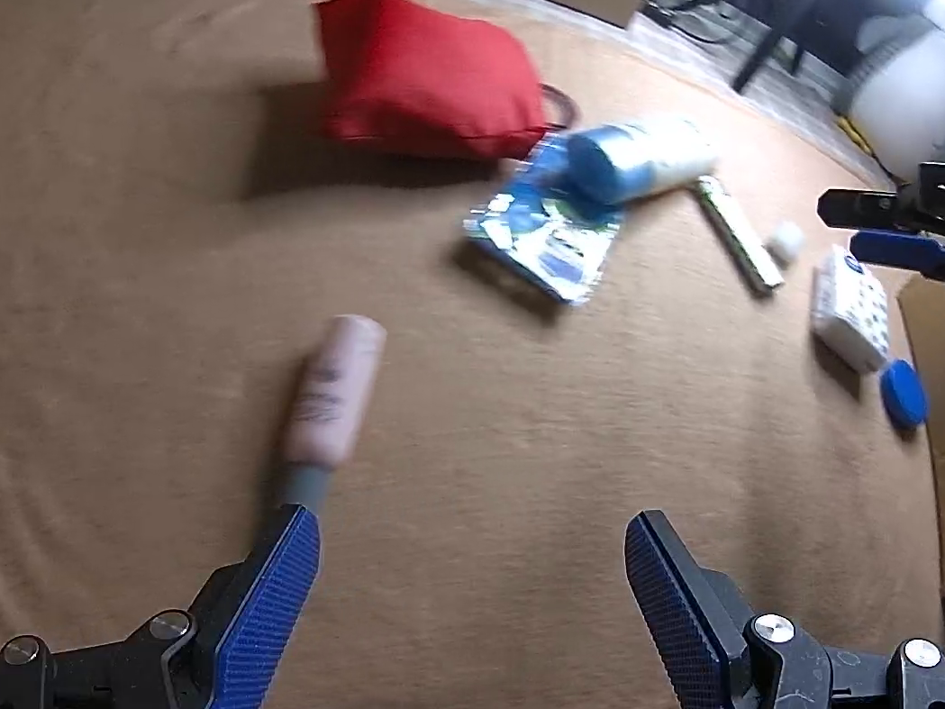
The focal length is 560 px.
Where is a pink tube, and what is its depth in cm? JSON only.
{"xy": [331, 403], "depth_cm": 17.9}
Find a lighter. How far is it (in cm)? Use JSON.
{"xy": [740, 234], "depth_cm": 30.2}
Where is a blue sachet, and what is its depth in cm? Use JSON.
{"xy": [547, 239], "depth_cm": 24.9}
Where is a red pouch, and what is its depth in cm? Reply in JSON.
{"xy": [427, 78], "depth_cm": 22.6}
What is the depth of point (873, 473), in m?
0.270
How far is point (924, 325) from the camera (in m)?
0.327
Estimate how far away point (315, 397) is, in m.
0.179
